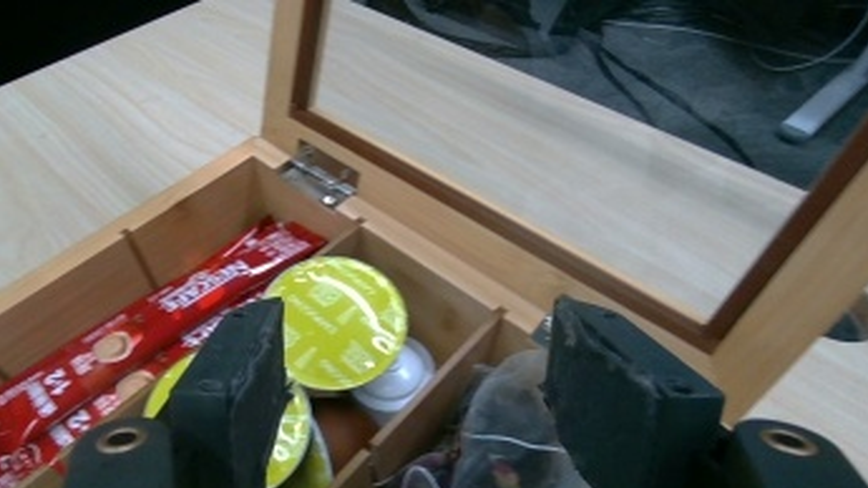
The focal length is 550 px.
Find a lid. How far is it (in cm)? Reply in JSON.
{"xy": [667, 227], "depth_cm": 32.4}
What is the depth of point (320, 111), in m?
0.247
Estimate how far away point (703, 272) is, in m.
0.302
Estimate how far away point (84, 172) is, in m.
0.367
